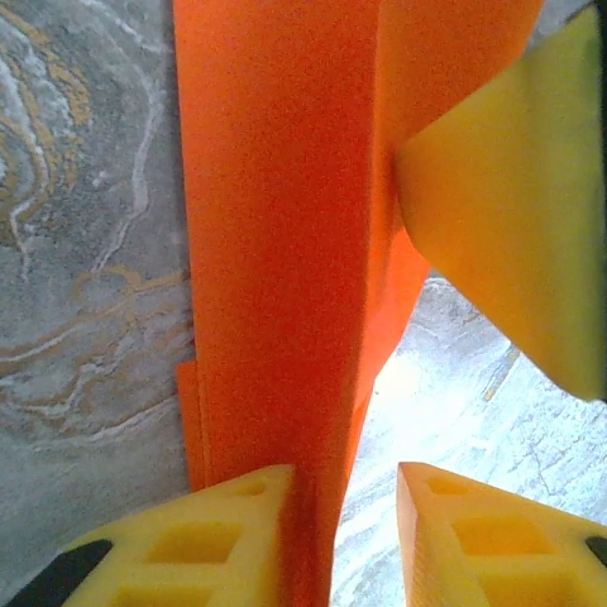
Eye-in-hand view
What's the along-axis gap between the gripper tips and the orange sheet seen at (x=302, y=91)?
Something like 2.3 cm.
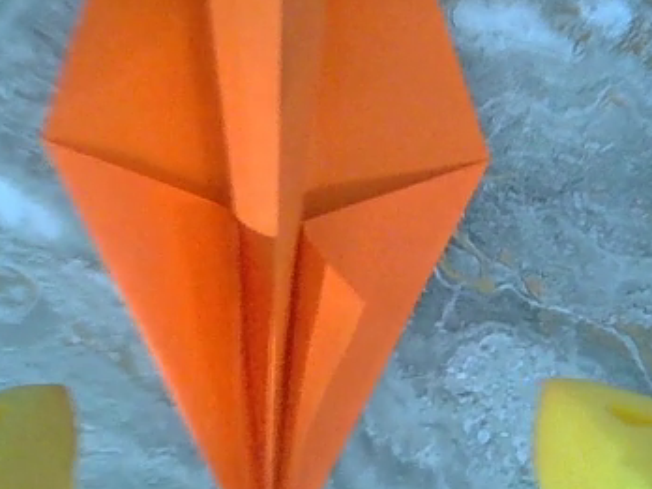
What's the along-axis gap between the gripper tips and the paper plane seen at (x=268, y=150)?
Something like 9.2 cm.
